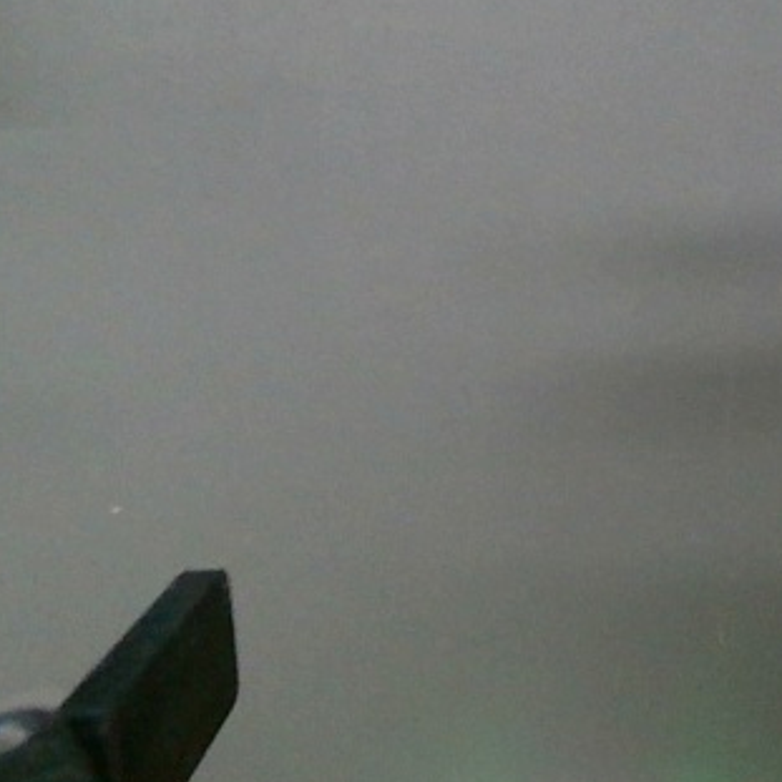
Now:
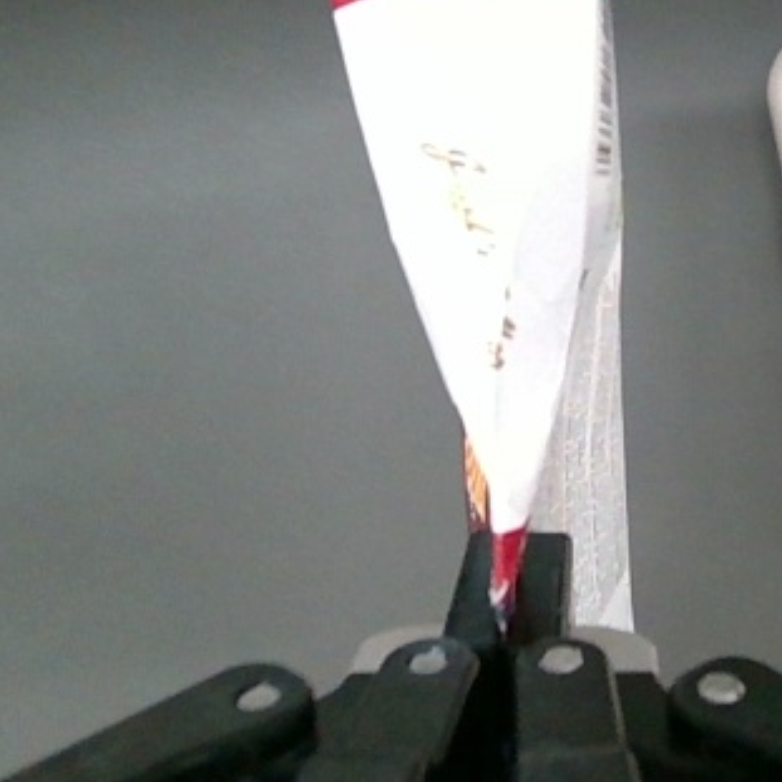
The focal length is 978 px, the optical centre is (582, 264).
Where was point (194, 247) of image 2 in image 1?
out of view
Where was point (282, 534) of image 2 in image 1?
[532, 124]
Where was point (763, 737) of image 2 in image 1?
on the gripper
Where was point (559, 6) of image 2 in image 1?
out of view
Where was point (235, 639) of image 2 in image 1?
[463, 230]
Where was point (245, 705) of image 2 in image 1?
on the gripper
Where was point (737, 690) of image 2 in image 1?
on the gripper
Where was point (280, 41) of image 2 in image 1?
out of view
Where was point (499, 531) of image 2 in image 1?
moved
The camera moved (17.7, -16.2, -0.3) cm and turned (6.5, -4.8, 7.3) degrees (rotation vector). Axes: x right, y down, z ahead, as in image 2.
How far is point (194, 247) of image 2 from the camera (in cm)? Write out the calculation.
Same point in image 1: out of view, so can't triangulate
Estimated depth ≈ 51.4 cm
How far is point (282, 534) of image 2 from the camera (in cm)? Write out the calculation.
Same point in image 1: (532, 124)
Lens distortion: small
With the camera's turn undone = (532, 124) rotated by (-6.5, 4.8, -7.3) degrees = (604, 238)
Parallax in x = 604 - 282 = 322 px
Pixels from centre = 604 - 582 = 22 px
Depth = (focal length * move right - pixels from centre * move ahead) / parallax = (978 * 17.7 - 22 * (-0.3)) / 322 = (17310.6 - (-6.6)) / 322 = 17317.2 / 322 = 53.8 cm
